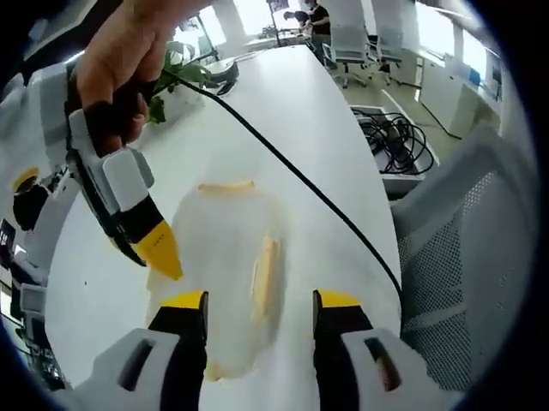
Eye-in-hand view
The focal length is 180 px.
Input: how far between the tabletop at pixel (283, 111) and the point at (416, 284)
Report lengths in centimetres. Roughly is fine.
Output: ~41 centimetres
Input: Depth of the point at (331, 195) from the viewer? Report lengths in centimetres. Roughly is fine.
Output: Around 23 centimetres.
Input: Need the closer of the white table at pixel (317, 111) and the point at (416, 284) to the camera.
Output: That's the point at (416, 284).
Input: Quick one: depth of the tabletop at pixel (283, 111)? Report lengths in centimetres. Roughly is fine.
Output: It's 37 centimetres away.
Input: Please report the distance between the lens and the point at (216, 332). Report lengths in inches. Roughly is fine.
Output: The point at (216, 332) sits about 7 inches away.
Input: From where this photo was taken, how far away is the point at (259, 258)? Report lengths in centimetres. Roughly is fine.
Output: 21 centimetres.
